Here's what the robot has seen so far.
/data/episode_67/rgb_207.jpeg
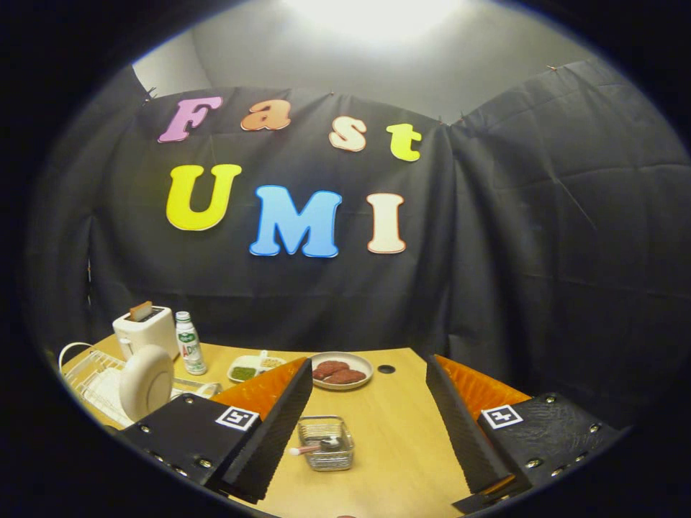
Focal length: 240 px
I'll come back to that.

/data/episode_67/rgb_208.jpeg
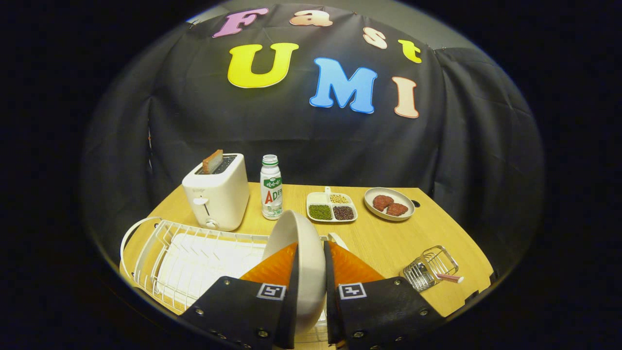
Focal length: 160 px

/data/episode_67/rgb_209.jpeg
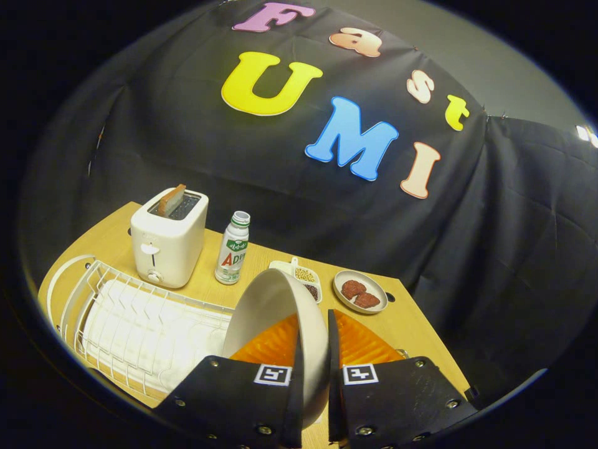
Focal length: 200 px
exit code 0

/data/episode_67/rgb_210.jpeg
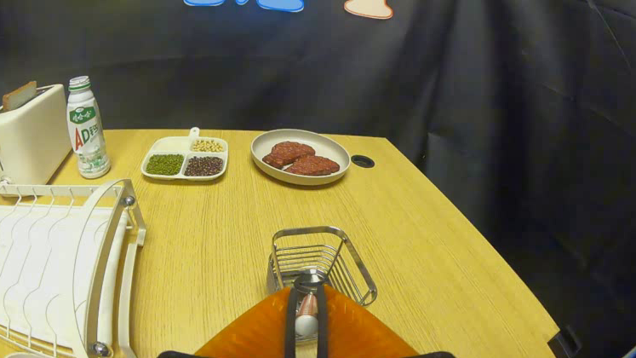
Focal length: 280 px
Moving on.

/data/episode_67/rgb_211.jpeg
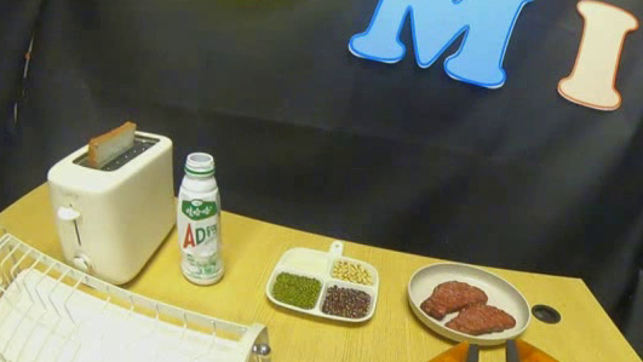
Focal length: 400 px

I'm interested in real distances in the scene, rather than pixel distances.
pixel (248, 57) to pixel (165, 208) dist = 38.4 centimeters
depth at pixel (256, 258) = 64.1 centimeters
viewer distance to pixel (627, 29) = 67.3 centimeters
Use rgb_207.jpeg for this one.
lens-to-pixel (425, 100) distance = 111.6 centimeters
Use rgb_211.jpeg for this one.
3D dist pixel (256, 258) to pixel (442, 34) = 60.3 centimeters
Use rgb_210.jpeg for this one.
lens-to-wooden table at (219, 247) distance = 32.5 centimeters
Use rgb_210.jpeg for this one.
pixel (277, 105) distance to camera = 81.7 centimeters
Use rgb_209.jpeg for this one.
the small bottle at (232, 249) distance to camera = 39.7 centimeters
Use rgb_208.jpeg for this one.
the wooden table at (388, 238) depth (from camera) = 39.0 centimeters
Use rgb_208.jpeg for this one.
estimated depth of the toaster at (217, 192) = 28.0 centimeters
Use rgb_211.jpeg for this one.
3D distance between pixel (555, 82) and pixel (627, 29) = 26.5 centimeters
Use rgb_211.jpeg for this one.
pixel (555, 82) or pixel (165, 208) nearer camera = Pixel (165, 208)
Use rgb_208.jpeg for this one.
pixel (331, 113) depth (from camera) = 67.2 centimeters
